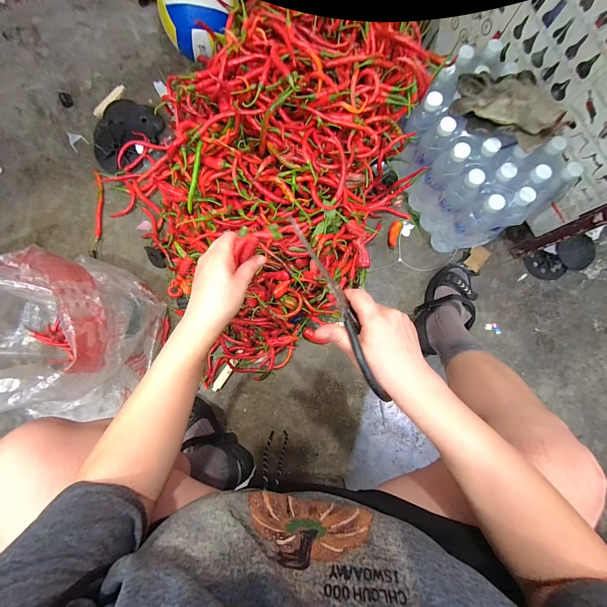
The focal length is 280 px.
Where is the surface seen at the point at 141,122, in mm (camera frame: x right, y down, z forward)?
(-439, -491, 770)

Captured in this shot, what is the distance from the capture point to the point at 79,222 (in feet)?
2.472

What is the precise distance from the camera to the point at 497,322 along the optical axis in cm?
73.1

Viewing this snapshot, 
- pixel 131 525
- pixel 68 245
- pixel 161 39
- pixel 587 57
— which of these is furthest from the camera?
pixel 161 39

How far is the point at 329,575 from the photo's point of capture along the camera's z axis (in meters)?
0.182

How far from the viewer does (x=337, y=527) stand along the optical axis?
21.3cm

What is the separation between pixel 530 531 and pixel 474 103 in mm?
654

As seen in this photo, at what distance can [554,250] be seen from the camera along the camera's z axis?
0.732 meters

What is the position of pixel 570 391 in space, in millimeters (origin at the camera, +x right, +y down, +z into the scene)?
(668, 220, 710)

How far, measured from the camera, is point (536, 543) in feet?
0.748

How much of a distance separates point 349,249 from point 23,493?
22.74 inches

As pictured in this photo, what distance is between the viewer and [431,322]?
2.056 feet

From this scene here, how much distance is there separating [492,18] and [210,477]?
3.617 feet

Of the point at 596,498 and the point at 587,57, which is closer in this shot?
the point at 596,498

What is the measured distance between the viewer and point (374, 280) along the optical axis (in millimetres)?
742

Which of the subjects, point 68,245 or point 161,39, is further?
point 161,39

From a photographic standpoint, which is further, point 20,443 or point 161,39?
point 161,39

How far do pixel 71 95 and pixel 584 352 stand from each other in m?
1.559

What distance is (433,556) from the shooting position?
0.649 feet

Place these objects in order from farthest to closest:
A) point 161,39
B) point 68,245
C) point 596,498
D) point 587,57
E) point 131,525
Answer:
point 161,39 → point 68,245 → point 587,57 → point 596,498 → point 131,525

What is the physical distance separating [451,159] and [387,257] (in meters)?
0.255

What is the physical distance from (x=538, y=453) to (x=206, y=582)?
0.331 meters

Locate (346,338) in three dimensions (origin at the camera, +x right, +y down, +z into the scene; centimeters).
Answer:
(4.3, 3.5, 28.3)
